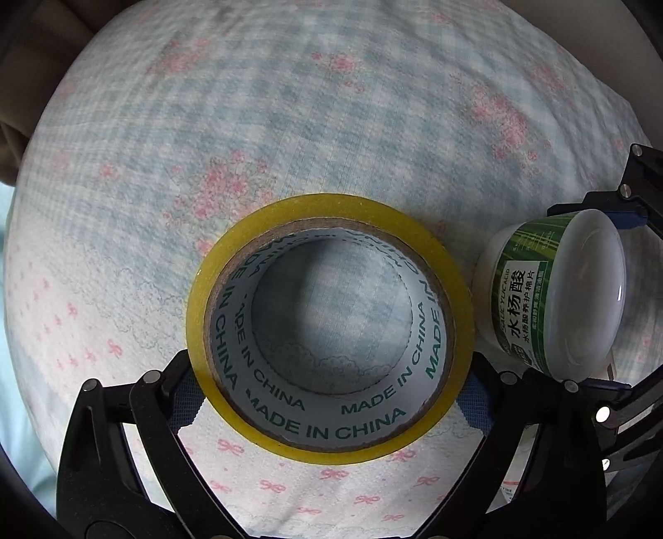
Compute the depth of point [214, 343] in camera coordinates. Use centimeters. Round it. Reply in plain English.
It's 8 cm away.
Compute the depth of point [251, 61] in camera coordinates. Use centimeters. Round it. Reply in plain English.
Roughly 11 cm.
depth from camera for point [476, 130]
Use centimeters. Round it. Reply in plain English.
Somewhere near 10 cm.
